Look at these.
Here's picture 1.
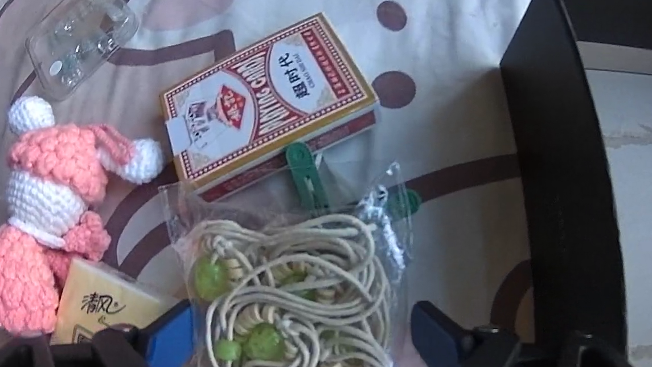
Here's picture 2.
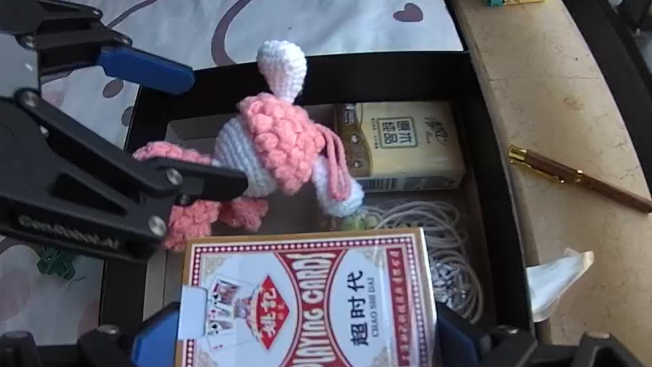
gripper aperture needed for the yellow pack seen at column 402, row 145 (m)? 0.069 m.
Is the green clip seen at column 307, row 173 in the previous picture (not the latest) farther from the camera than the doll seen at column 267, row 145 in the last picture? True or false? False.
